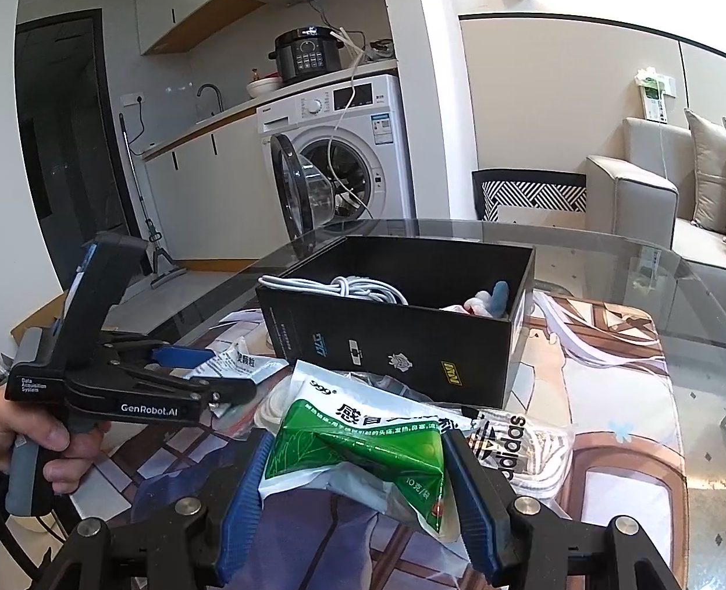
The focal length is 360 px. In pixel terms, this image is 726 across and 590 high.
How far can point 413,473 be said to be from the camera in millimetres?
95

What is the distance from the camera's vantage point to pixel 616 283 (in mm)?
392

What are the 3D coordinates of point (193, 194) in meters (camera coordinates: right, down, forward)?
(-0.983, -0.626, 1.883)

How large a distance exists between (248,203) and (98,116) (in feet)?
4.829

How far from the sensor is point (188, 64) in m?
2.022

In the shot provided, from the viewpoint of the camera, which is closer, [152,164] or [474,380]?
[474,380]

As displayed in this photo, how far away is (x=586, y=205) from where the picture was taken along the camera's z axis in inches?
50.87

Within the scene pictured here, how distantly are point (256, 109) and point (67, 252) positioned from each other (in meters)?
1.650

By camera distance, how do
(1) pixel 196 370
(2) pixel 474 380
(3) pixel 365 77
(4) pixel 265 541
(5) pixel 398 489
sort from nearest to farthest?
(5) pixel 398 489 < (4) pixel 265 541 < (2) pixel 474 380 < (1) pixel 196 370 < (3) pixel 365 77

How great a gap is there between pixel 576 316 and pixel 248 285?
0.410 meters

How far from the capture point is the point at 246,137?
1527 mm

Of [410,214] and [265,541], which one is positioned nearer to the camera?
[265,541]

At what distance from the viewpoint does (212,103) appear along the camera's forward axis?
82.20 inches

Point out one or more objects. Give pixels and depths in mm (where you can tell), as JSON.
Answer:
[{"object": "round glass table", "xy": [717, 471]}, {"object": "black box", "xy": [398, 348], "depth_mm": 207}]

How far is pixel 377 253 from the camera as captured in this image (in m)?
0.324

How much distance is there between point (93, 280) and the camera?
0.155 meters

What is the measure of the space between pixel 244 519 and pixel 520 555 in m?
0.065

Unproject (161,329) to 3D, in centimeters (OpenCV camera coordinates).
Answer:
(-26.6, 3.7, 41.7)
